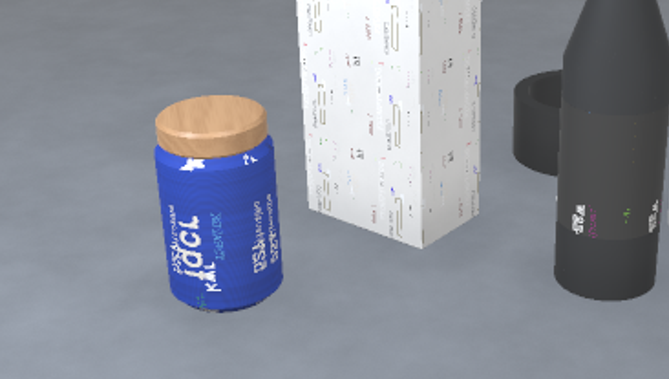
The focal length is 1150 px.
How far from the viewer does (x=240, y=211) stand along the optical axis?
0.637 metres

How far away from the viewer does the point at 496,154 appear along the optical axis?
853mm

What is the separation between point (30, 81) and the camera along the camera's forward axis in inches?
41.04

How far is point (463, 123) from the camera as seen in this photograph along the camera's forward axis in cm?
72.2

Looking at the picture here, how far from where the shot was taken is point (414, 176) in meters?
0.706

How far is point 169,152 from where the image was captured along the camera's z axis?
63.5cm
